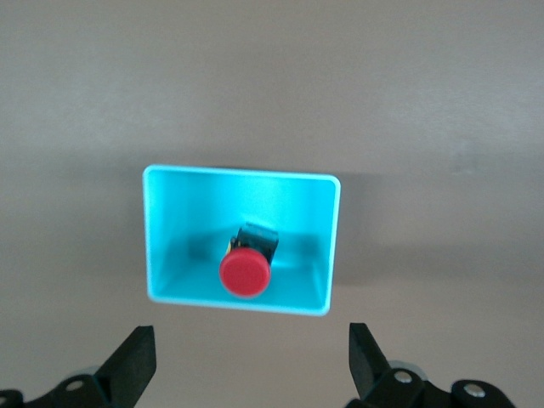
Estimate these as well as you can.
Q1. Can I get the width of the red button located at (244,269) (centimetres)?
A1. About 4 cm across.

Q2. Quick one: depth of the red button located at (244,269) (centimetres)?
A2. 24 cm.

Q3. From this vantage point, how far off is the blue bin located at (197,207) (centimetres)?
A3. Depth: 32 cm.

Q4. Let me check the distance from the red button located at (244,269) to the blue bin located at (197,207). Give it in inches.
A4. 4 in or so.

